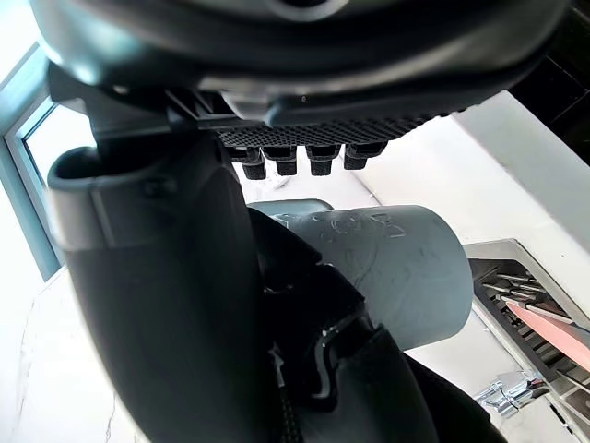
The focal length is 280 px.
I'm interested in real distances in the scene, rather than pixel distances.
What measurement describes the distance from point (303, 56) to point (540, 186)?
202 mm

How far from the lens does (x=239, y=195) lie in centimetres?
6.6

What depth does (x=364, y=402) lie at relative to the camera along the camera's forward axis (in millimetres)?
65

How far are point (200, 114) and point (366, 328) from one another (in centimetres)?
6.3

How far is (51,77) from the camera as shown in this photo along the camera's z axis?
4.9 centimetres

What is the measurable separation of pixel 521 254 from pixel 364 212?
0.734ft

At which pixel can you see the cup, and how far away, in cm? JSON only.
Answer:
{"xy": [406, 273], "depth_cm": 9.4}

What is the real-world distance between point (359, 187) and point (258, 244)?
671 mm

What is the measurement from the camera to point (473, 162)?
22.1 centimetres

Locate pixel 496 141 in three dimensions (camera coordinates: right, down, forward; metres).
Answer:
(0.132, -0.056, 0.187)

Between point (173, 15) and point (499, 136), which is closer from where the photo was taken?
point (173, 15)

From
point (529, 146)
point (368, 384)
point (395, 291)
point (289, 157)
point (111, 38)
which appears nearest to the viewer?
point (111, 38)

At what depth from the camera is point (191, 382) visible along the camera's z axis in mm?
55

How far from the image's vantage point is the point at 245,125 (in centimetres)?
7.6

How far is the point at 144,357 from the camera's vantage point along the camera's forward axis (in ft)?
0.169

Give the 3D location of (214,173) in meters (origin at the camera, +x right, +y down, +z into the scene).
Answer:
(-0.018, -0.010, 0.057)

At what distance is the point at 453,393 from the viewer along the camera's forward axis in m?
0.081

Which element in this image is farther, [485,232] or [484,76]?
[485,232]
